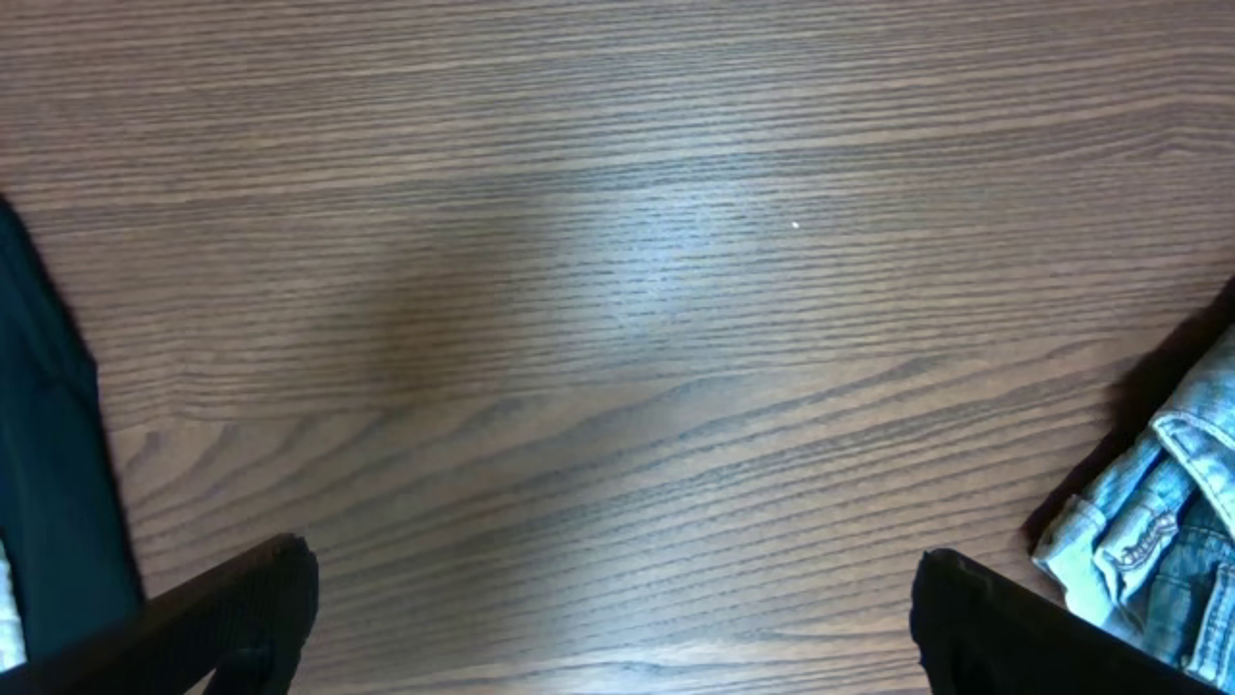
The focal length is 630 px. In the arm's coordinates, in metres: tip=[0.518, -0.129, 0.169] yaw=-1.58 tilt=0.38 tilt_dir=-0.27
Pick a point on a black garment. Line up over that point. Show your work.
Black garment: at (62, 522)
Spot straight below the gripper: (576, 392)
Error right in the image: about -0.205 m
Error up in the image: about -0.052 m
Image right, in the arm's axes = (cos(yaw), sin(yaw)) = (cos(-1.58), sin(-1.58)) = (-0.009, -1.000)
Image up, in the arm's axes = (-sin(yaw), cos(yaw)) = (1.000, -0.009)
Move = error right * image right + error up * image up = -0.205 * (-0.009, -1.000) + (-0.052) * (1.000, -0.009) = (-0.050, 0.205) m
New position = tip + move = (0.518, -0.129) + (-0.050, 0.205) = (0.468, 0.076) m
Length of the move = sqrt((-0.050)^2 + 0.205^2) = 0.211 m
Already lined up (within 0.02 m)? 0.211 >= 0.02, so no
